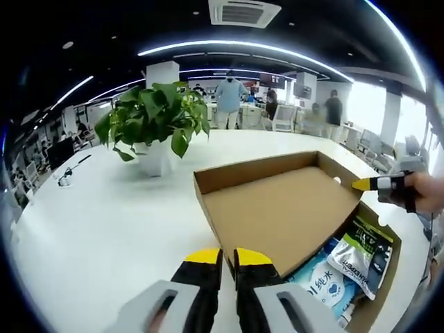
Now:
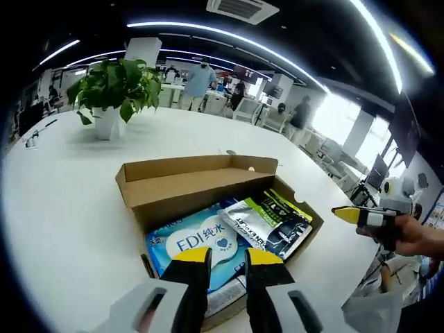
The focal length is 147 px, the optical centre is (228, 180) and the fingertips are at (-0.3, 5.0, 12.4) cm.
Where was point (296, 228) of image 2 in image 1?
[384, 255]
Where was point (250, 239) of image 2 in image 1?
[354, 278]
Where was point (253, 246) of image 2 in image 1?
[358, 284]
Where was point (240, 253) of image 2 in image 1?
[347, 293]
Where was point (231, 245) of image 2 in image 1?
[340, 289]
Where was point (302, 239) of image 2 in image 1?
[387, 264]
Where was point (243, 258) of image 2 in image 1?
[349, 296]
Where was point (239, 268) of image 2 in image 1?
[346, 307]
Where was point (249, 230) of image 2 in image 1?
[353, 270]
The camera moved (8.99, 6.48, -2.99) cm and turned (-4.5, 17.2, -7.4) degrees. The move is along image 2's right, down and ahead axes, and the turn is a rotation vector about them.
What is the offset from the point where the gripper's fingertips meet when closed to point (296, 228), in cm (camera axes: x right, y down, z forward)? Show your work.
Same point in image 1: (384, 255)
Lens distortion: too large to triangulate
Depth by eye ≈ 22.7 cm
Right of the camera ≈ 11.9 cm
Down from the camera ≈ 8.4 cm
Offset = (right, down, depth) - fingertips = (11.9, 8.4, 22.7) - (-0.3, 5.0, 12.4) = (12.2, 3.4, 10.3) cm
Is that point where the fingertips would close? no
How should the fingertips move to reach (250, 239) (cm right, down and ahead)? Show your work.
Same point in image 1: (354, 278)
Lens distortion: too large to triangulate
Depth by eye ≈ 19.2 cm
Right of the camera ≈ 3.0 cm
Down from the camera ≈ 8.2 cm
Offset = (right, down, depth) - fingertips = (3.0, 8.2, 19.2) - (-0.3, 5.0, 12.4) = (3.3, 3.2, 6.8) cm
Is that point where the fingertips would close? no
